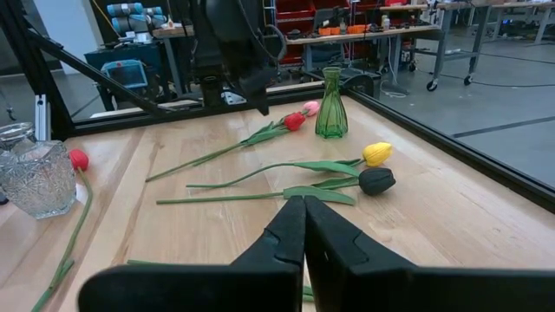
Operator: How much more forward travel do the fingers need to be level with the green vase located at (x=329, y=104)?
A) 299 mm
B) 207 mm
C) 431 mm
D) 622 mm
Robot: C)
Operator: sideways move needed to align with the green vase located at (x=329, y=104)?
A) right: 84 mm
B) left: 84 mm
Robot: A)
